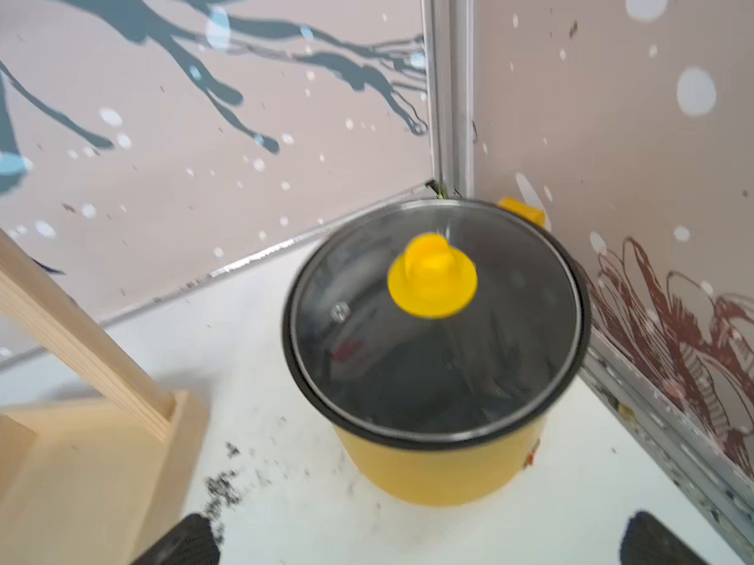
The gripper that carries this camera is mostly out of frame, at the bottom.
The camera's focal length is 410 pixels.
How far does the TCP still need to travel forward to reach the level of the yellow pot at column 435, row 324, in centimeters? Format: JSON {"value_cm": 12.5}
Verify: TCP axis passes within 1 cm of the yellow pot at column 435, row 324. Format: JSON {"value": false}
